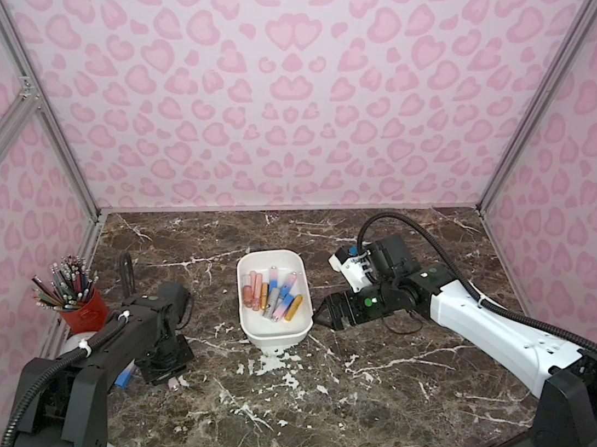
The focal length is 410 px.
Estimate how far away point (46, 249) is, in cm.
105.2
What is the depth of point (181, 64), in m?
0.943
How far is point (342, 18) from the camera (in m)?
0.877
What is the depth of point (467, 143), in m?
1.113
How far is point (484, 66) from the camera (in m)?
0.945
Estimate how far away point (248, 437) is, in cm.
82.8
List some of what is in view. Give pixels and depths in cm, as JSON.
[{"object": "bundle of coloured pencils", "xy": [72, 283], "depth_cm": 88.6}]
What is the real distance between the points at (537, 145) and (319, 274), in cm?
64.9
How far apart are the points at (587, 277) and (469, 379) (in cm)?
34.3
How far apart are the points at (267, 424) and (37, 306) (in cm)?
53.3
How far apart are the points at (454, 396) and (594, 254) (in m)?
0.427
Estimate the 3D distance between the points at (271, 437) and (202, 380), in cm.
19.4
